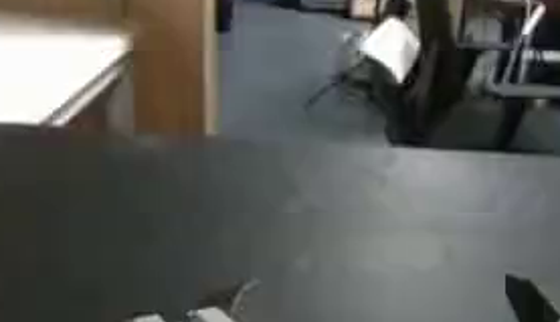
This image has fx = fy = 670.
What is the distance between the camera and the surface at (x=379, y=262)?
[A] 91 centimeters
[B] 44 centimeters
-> B
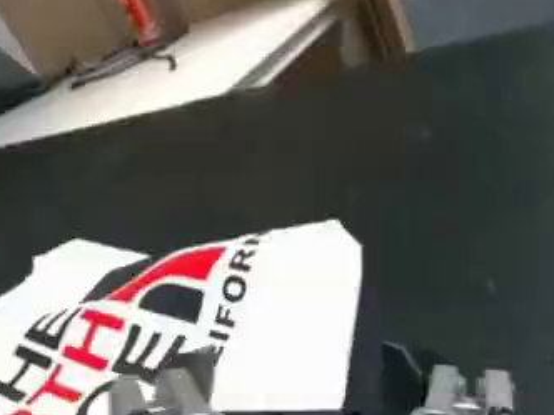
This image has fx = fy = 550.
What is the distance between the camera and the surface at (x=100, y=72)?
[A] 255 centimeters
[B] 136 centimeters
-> B
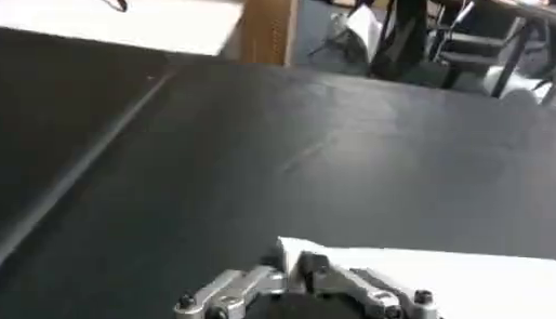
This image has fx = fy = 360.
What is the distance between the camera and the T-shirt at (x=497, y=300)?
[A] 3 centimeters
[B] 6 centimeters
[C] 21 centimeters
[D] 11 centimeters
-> C
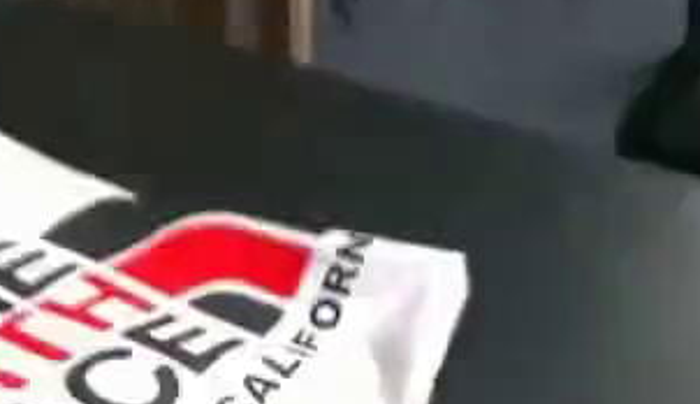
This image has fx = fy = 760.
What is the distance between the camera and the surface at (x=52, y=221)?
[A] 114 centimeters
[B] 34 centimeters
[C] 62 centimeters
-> B
